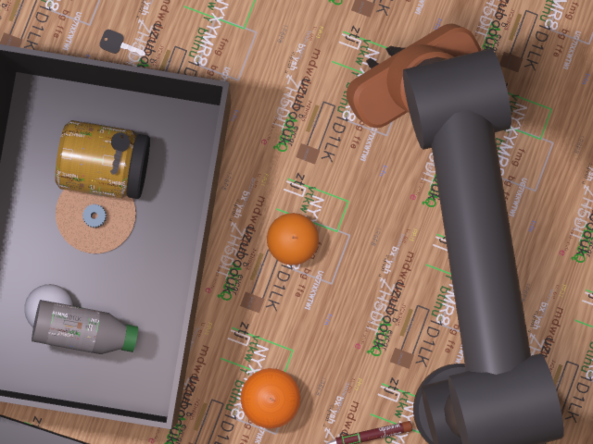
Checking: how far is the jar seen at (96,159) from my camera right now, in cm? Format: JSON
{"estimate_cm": 213}
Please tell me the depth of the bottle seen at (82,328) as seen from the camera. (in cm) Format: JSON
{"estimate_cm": 210}
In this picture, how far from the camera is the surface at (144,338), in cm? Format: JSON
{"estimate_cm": 220}
